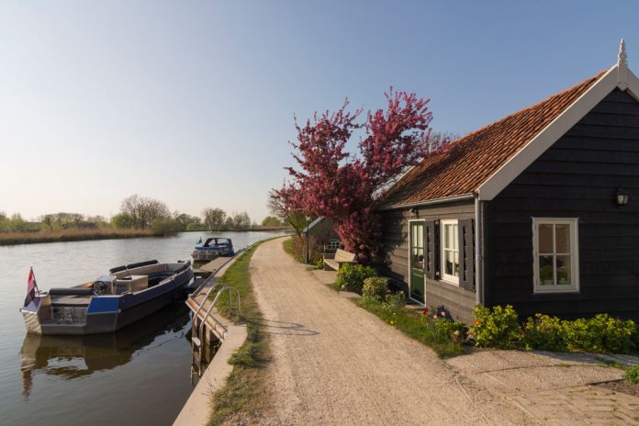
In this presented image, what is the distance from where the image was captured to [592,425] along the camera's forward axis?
151 inches

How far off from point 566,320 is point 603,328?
0.56 meters

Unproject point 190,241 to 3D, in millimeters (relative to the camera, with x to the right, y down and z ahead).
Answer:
(-18618, 4174, 51188)

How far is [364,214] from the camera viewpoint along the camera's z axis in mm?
12898

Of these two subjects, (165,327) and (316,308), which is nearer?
(316,308)

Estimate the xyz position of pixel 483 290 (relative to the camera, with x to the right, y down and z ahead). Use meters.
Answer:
(3.13, 1.48, 6.78)

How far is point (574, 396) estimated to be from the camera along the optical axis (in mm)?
4531

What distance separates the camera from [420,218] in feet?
32.0

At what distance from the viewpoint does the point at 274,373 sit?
17.8 ft

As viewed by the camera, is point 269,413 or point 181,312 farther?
point 181,312

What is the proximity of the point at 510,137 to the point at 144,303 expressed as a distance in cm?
1239

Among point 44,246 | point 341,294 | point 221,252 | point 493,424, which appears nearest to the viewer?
point 493,424

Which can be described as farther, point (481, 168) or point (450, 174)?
point (450, 174)

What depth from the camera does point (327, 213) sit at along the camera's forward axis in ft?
42.9

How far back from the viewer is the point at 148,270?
16391 mm

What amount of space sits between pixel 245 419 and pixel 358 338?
342 cm

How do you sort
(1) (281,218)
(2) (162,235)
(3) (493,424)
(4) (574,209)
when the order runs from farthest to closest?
(2) (162,235), (1) (281,218), (4) (574,209), (3) (493,424)

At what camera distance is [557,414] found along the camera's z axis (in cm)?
407

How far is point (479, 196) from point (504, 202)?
615mm

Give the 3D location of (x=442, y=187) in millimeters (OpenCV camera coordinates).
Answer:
(3063, -626, 8797)

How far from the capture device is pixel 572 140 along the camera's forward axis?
7227 millimetres

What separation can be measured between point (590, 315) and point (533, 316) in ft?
3.99

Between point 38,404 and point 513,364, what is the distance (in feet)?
28.6
